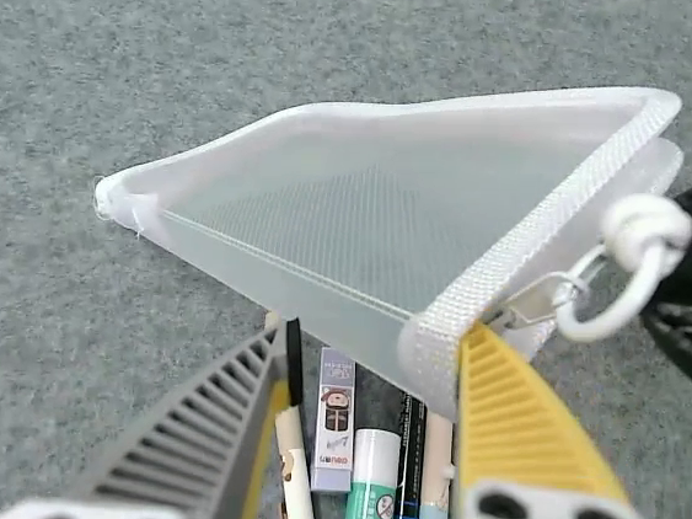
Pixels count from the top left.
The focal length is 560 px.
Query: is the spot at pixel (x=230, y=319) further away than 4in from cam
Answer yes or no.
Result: yes
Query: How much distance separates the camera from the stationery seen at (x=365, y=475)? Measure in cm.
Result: Looks like 22.3cm.
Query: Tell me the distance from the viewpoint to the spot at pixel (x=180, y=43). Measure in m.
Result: Roughly 0.293m from the viewpoint.
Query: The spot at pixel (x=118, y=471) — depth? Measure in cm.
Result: About 8.3cm.
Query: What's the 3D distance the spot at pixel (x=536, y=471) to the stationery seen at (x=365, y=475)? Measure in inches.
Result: Roughly 5.9in.
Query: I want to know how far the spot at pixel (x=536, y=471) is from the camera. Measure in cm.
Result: The spot at pixel (x=536, y=471) sits about 8.5cm away.
